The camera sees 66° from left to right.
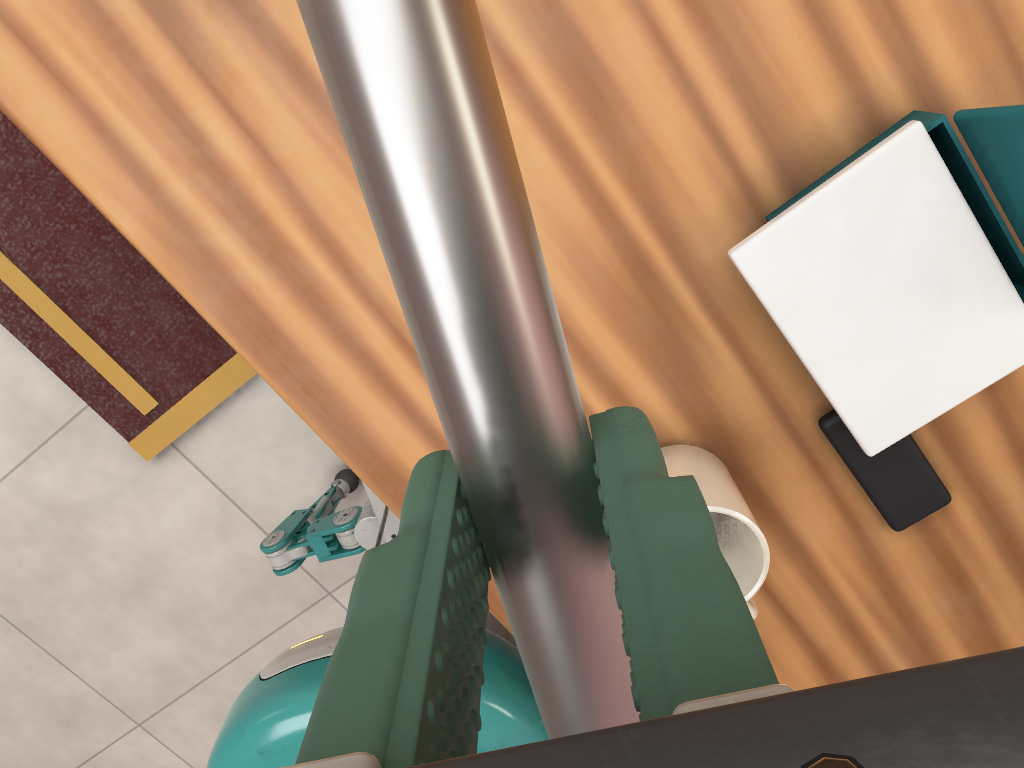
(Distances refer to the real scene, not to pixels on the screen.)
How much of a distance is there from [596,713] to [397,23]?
0.12 meters

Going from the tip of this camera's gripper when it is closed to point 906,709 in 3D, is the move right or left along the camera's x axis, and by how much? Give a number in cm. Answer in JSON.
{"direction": "right", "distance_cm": 2.3}

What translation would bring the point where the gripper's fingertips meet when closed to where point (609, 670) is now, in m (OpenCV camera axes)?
(0.012, 0.034, -0.011)

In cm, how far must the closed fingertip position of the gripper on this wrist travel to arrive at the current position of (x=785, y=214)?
38.4

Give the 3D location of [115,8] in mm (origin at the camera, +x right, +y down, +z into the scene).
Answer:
(-244, -232, 485)

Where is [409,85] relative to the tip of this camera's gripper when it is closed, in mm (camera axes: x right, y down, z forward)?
(-19, -56, -49)

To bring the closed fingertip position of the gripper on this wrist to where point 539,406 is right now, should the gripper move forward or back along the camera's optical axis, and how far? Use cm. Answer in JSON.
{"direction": "back", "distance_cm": 3.0}

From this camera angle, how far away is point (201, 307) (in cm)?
55.9

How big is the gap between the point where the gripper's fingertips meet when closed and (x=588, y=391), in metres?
0.43

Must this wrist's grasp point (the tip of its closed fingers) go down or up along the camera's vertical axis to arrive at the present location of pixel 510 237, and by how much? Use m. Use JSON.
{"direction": "up", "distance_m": 0.039}

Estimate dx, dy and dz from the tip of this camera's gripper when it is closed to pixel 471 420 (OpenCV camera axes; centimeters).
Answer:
(-1.1, -1.2, -2.9)

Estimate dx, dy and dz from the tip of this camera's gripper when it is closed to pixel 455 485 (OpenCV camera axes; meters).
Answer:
(-0.015, 0.000, -0.016)

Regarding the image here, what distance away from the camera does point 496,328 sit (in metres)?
0.12

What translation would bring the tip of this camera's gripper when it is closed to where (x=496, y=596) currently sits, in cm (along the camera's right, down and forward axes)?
(-1.8, 15.8, 49.9)

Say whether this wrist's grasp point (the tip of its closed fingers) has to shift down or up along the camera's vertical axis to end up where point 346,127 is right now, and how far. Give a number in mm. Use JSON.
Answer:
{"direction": "up", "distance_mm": 53}

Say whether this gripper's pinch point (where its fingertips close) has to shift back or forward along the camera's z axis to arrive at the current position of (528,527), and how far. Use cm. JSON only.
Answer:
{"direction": "back", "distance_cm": 2.3}

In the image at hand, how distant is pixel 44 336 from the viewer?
142.2 cm

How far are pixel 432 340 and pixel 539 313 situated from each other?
0.66 inches

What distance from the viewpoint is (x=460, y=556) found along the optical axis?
12.5cm
